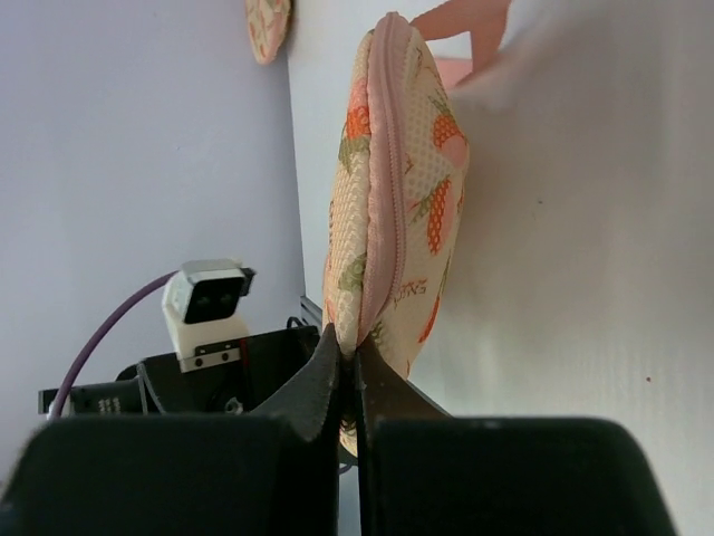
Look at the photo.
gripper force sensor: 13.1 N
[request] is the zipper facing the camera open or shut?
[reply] it looks shut
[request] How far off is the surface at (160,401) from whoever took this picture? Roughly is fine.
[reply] From the viewpoint of this photo, the surface at (160,401) is 256mm away.
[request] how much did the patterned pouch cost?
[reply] i can't tell its price from the photo.
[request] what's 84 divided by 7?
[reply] it's 12
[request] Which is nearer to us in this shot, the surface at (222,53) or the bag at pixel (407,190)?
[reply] In the comparison between the surface at (222,53) and the bag at pixel (407,190), the closer to the camera is the bag at pixel (407,190).
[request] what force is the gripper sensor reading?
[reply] the gripper force sensor reads 13.1 N.
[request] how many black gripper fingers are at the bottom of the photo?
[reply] two
